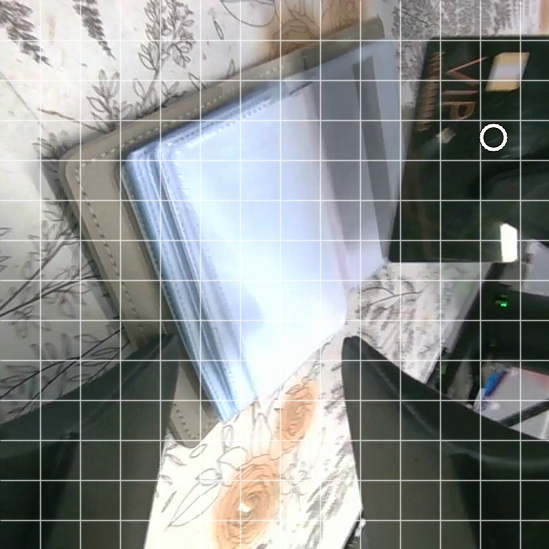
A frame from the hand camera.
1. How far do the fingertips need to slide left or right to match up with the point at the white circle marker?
Right: 0.078 m.
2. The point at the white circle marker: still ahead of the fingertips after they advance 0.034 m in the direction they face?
Yes.
